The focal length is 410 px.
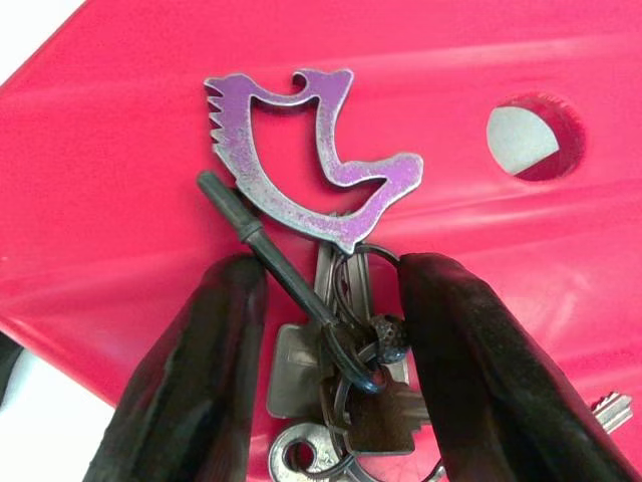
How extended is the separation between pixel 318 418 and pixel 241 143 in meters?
0.07

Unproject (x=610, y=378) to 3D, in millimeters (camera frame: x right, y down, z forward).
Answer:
(81, 39, 111)

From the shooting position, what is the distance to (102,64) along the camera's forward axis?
0.10m

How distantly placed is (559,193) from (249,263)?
0.09 meters

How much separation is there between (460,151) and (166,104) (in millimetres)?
82

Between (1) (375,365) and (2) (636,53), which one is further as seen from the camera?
(2) (636,53)

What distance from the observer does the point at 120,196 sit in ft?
0.35

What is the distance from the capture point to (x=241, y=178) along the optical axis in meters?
0.10

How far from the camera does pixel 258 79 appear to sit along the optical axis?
0.11 m

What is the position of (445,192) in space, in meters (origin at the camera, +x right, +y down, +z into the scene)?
(0.035, -0.012, 0.111)

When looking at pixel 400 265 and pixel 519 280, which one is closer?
pixel 400 265

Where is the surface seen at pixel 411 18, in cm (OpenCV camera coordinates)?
(2.7, -6.3, 11.6)

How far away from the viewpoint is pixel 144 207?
0.11 m

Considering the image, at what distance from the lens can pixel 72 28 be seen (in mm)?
101

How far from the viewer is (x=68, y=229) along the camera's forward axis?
0.10m

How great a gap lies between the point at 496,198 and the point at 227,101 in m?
0.08

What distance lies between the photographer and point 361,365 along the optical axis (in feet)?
0.30

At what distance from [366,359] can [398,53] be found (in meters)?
0.08

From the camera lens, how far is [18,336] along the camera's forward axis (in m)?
0.09

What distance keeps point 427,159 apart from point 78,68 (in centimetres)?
9.4
